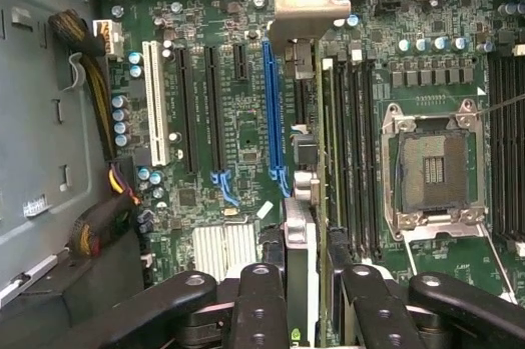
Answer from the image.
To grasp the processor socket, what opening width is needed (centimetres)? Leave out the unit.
7.6
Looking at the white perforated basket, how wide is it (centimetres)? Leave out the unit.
not in frame
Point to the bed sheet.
no bed sheet in view
